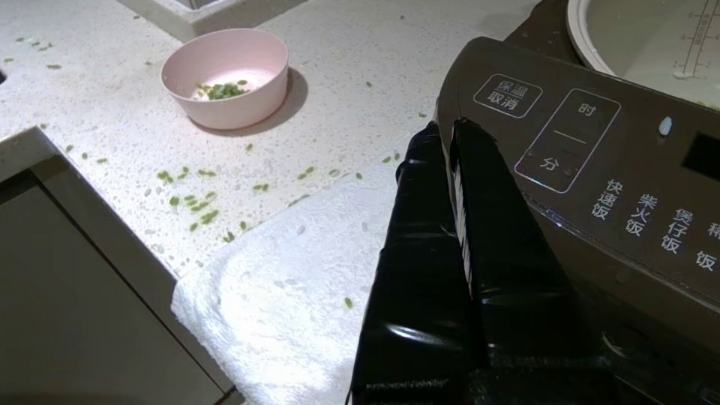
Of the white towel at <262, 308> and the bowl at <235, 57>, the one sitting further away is the bowl.
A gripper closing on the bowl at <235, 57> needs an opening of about 11.9 centimetres.
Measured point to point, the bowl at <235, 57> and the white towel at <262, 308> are 28.8 centimetres apart.
